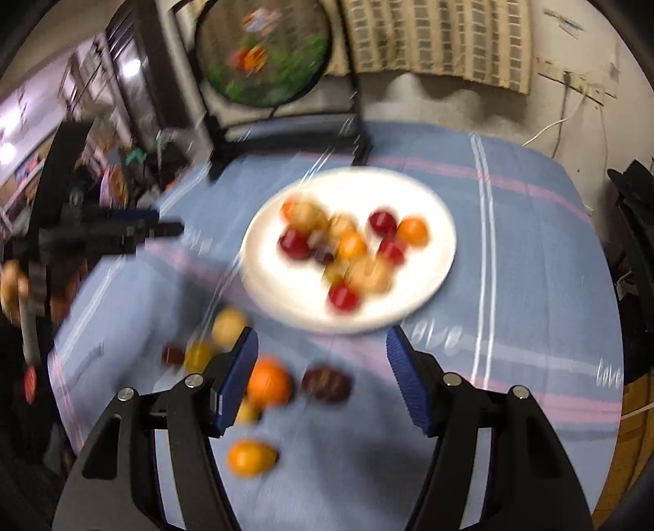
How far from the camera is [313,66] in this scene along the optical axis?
1.065 ft

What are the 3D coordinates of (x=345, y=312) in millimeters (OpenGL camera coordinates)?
(19, -42, -231)

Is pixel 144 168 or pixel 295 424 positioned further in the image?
pixel 144 168

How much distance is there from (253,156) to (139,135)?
1.58m

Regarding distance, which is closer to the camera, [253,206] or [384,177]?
[384,177]

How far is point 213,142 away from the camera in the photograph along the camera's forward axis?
49.2cm

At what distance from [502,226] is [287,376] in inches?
12.37

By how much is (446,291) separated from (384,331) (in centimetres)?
8.0

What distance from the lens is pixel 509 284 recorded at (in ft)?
0.73

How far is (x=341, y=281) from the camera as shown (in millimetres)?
249

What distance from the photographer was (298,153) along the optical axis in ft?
1.65

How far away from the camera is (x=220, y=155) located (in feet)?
1.71

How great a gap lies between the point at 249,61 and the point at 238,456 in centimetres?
57.0

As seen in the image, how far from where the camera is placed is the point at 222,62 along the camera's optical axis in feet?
1.11

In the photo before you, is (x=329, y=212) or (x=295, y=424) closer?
(x=295, y=424)

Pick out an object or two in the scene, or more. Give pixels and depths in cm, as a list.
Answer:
- yellow fruit [251, 458]: 15.3 cm
- white plate [425, 204]: 30.1 cm
- dark plum [327, 383]: 19.5 cm

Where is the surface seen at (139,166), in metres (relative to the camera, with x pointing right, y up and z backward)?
(-1.538, 0.835, -1.544)

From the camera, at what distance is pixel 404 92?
2.626 ft
